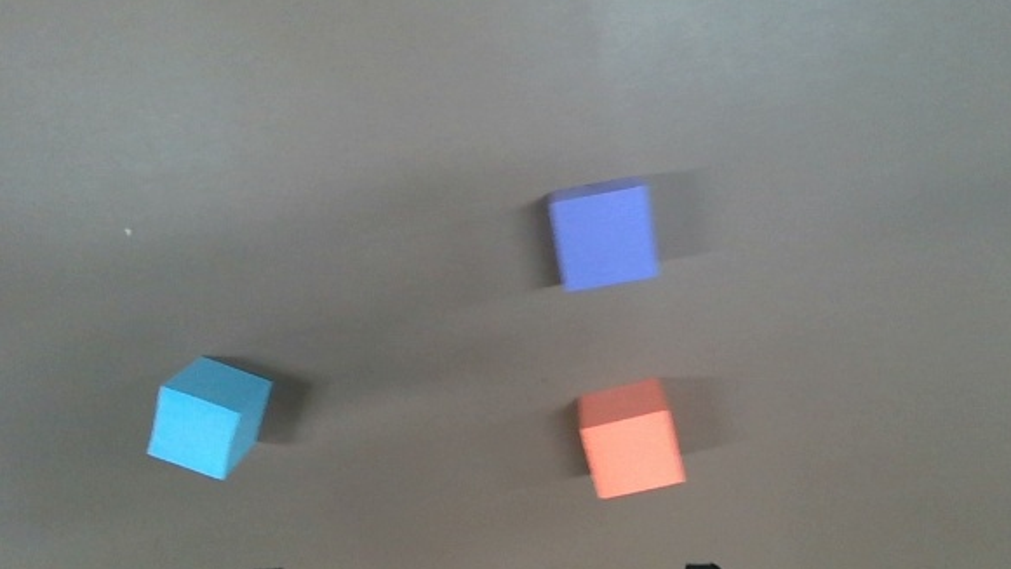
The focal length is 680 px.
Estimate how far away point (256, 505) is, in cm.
58.5
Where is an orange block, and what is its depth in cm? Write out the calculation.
Position in the image: (629, 441)
Opposite edges: (617, 388), (641, 492)
Size in the image = √((641 − 617)² + (492 − 388)²) = 107 px
Real size ≈ 7.9 cm
Distance = focal length × real size / size in the image = 680 × 7.9 / 107 = 50.2 cm
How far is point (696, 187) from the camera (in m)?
0.47
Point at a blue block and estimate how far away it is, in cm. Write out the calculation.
Position in the image: (211, 406)
Opposite edges: (189, 467), (226, 364)
Size in the image = √((226 − 189)² + (467 − 364)²) = 109 px
Real size ≈ 8.3 cm
Distance = focal length × real size / size in the image = 680 × 8.3 / 109 = 51.8 cm
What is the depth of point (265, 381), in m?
0.54
